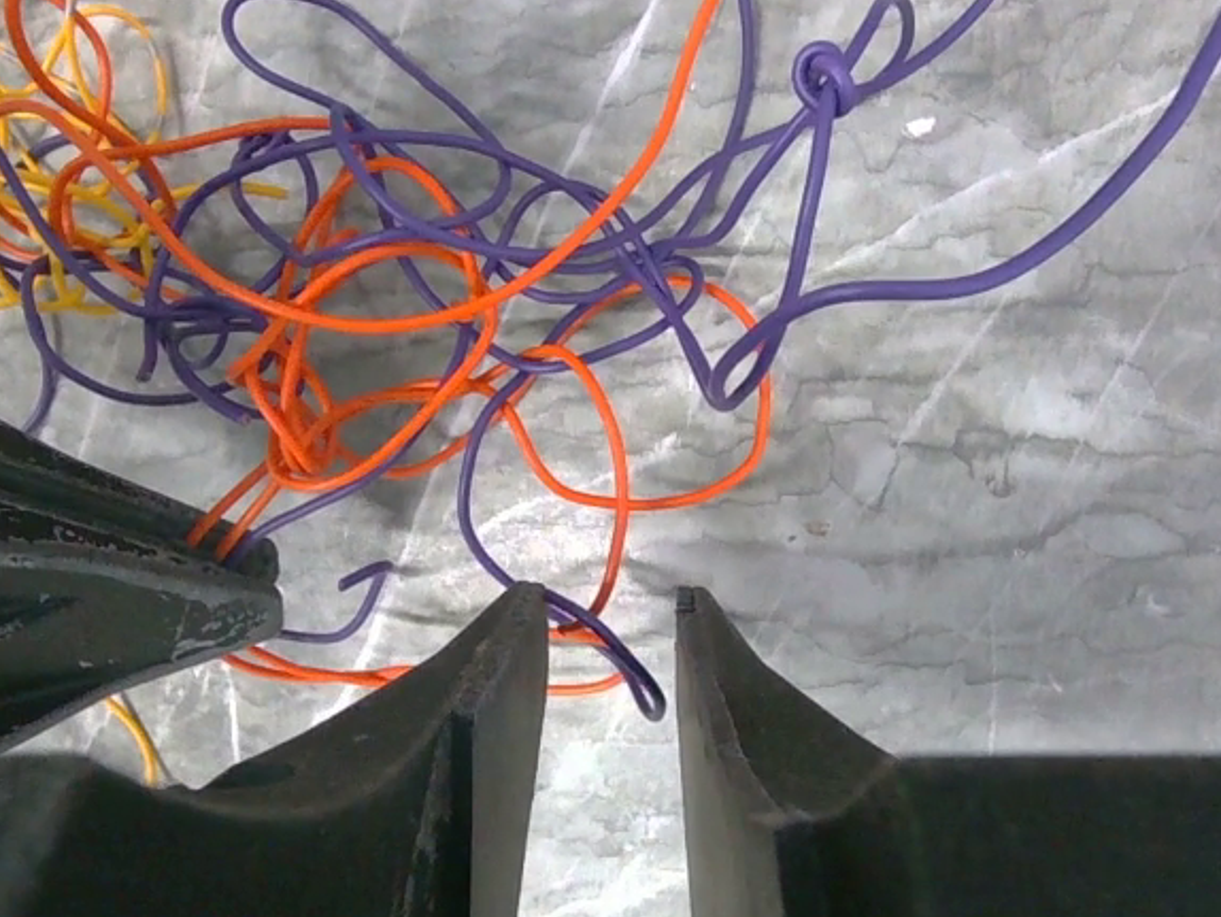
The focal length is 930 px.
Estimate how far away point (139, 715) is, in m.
0.221
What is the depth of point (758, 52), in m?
0.151
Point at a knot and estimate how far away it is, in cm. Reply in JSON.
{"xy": [822, 64], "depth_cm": 14.8}
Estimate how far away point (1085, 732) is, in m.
0.164
